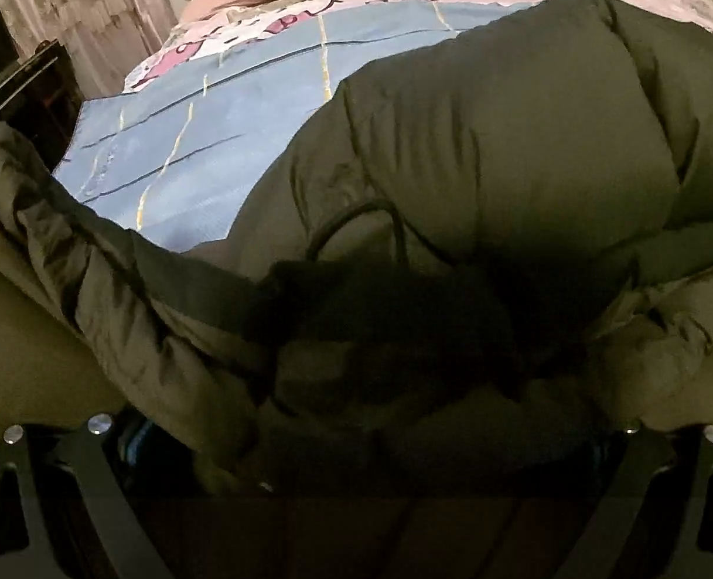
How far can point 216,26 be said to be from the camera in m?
0.576

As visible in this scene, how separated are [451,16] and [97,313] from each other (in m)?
0.487

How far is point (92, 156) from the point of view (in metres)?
0.359

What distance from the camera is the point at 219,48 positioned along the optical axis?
0.475 meters

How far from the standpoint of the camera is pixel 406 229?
9.7 centimetres

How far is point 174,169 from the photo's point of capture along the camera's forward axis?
10.59 inches

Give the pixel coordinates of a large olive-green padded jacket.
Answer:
(508, 156)

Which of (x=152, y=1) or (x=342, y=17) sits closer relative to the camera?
(x=342, y=17)

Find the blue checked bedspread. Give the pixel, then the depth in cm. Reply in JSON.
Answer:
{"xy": [198, 149], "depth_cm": 27.7}

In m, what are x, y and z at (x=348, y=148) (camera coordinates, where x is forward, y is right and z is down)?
(0.102, -0.003, -0.042)

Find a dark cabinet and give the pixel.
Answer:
(47,101)

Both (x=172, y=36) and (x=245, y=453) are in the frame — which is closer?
(x=245, y=453)

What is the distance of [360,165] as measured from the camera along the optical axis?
100 millimetres

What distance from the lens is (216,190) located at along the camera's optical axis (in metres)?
0.235

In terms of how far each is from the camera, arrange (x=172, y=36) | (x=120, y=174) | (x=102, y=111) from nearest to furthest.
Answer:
1. (x=120, y=174)
2. (x=102, y=111)
3. (x=172, y=36)

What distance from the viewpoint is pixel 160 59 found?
0.547m

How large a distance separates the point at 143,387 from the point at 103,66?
1.482 metres

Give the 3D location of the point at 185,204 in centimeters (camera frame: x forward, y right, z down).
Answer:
(23.6, -12.5, -5.9)

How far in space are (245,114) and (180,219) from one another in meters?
0.130

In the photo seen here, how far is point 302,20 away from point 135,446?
602mm
